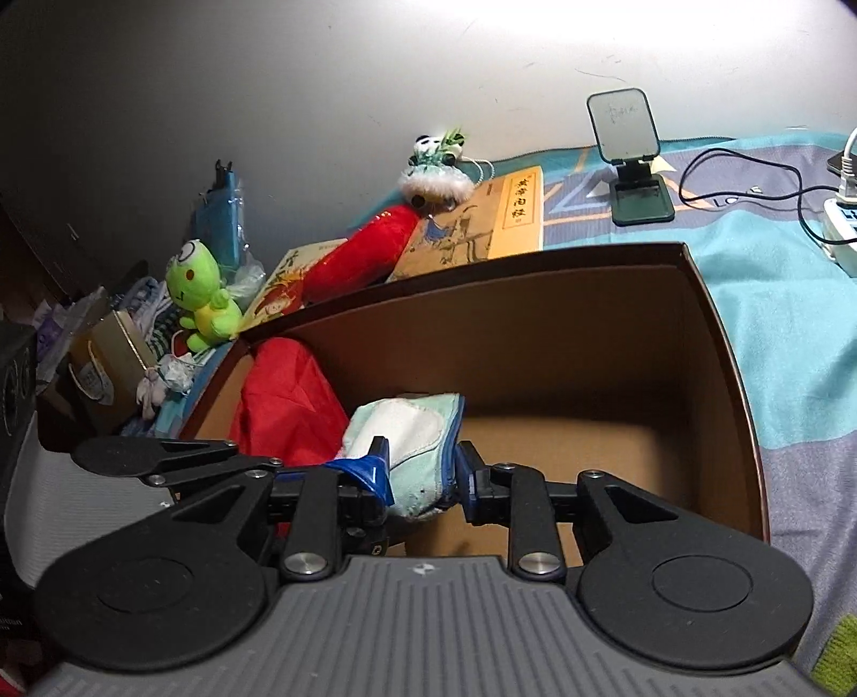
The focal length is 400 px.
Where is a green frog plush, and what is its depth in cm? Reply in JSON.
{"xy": [194, 289], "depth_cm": 56.9}
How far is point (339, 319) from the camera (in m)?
0.276
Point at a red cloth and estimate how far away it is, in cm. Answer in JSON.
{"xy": [373, 250], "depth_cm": 48.9}
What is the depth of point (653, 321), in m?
0.198
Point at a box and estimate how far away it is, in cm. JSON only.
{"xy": [111, 356], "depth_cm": 59.4}
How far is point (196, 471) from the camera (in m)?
0.141
